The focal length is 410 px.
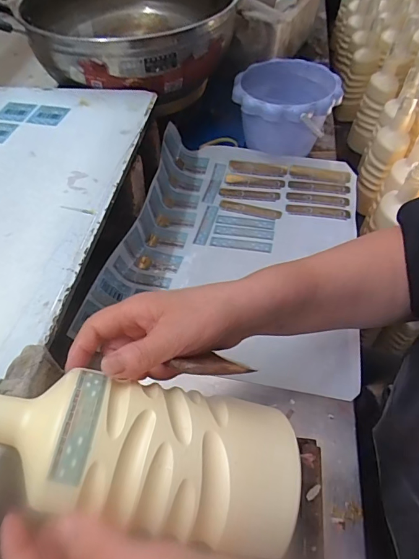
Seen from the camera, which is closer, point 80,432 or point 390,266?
point 80,432

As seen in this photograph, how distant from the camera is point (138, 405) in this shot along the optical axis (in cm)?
26.8

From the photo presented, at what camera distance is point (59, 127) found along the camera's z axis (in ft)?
1.705

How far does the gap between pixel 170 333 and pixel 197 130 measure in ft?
1.685

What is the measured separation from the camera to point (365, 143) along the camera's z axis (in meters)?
1.141

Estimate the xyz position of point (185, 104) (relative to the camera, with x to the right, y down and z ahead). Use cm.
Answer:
(-3.9, -28.6, 68.1)

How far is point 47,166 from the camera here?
475 mm

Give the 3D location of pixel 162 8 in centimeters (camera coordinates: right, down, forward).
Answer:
(-8.3, -47.4, 73.7)

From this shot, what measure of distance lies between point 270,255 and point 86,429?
37.1cm

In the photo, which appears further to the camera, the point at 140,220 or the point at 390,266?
the point at 140,220

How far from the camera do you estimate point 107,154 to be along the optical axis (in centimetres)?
47.9

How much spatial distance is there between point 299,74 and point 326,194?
0.205m

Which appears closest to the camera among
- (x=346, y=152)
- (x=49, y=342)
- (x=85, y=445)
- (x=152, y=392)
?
(x=85, y=445)

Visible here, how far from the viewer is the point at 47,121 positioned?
1.748 ft

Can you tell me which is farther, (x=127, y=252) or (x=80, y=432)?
(x=127, y=252)

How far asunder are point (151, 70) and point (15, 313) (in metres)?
0.381

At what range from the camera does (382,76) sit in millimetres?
1026

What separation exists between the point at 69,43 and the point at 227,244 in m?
0.332

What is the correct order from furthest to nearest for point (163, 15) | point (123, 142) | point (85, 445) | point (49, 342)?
point (163, 15) → point (123, 142) → point (49, 342) → point (85, 445)

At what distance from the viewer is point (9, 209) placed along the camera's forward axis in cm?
42.9

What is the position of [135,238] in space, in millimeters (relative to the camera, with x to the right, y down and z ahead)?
(-98, -54, 538)

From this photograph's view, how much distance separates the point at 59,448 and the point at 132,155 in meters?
0.354

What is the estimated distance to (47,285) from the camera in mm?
364
